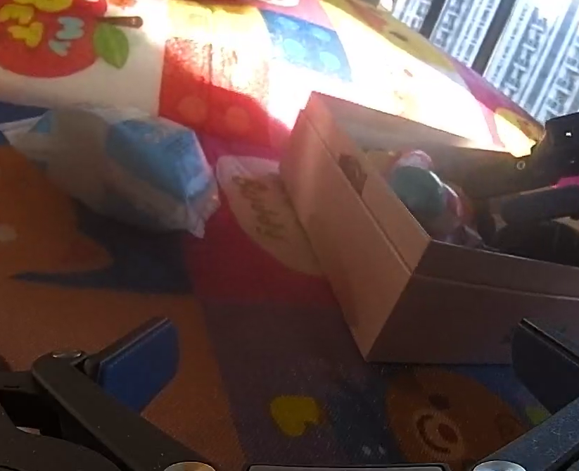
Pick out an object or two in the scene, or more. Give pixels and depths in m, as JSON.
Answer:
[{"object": "blue-and-white tissue pack", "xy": [153, 167], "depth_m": 0.239}, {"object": "open cardboard box", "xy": [413, 265], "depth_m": 0.214}, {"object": "colourful play mat", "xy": [117, 265], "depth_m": 0.234}]

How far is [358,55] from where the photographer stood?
1.737ft

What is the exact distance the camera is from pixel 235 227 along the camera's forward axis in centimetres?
29.9

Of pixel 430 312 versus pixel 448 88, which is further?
pixel 448 88

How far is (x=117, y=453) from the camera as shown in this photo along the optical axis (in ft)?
0.23

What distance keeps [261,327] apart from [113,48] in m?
0.27

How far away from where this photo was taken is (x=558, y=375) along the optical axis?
0.335ft

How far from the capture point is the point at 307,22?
0.52 metres

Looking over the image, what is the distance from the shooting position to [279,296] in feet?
0.85

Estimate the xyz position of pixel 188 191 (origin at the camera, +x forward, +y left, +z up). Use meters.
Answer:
(0.241, 0.047, 0.020)

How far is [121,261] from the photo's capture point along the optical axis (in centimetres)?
23.8

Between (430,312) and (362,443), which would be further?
(430,312)

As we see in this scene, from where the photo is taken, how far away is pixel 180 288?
23.7cm

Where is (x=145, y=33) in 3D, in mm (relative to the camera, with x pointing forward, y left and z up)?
(403, 122, 165)

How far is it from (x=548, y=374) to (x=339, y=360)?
131 millimetres

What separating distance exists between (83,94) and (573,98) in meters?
2.67

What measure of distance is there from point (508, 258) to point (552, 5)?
2897mm

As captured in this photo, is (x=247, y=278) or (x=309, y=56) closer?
(x=247, y=278)
